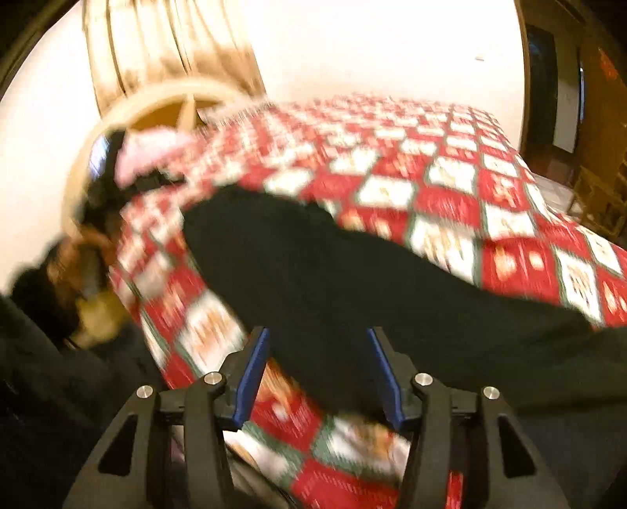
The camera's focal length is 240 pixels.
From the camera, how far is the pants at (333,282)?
~0.216 metres

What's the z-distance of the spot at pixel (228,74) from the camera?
~1.489 metres

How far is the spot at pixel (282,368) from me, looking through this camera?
~0.183 metres

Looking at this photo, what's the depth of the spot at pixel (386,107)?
~0.889 metres

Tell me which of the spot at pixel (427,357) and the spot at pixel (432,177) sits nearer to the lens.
the spot at pixel (427,357)

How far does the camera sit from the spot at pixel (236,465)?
~0.133 metres

